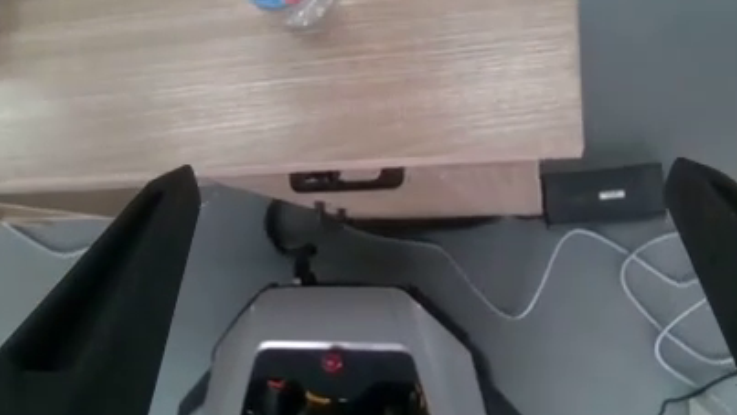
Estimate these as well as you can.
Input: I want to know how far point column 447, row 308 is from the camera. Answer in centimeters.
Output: 112.4
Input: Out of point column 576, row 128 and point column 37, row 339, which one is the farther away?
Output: point column 576, row 128
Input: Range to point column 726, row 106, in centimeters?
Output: 104.2
